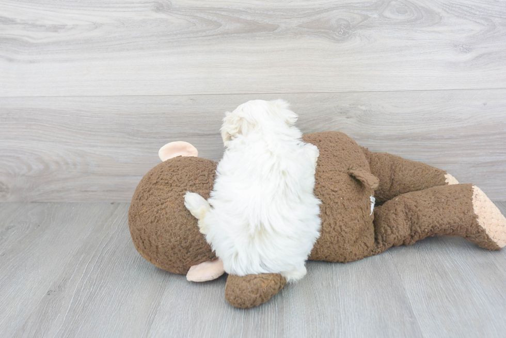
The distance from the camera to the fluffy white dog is 623 millimetres.
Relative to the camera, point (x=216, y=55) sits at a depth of 818 millimetres.
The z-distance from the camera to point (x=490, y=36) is 782 millimetres.
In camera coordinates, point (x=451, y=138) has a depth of 840 millimetres.
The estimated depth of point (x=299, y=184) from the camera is 647 millimetres.
